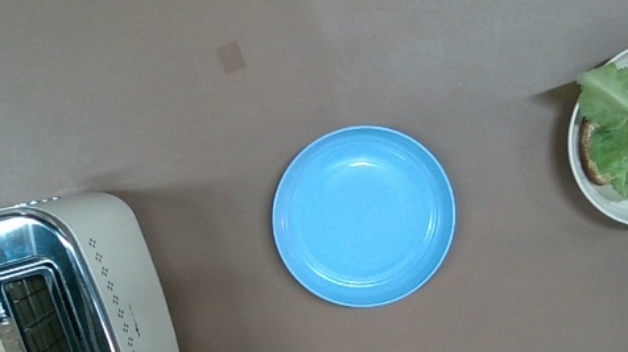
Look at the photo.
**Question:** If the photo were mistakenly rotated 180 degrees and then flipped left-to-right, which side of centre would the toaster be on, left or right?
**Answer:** left

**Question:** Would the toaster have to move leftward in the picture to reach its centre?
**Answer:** no

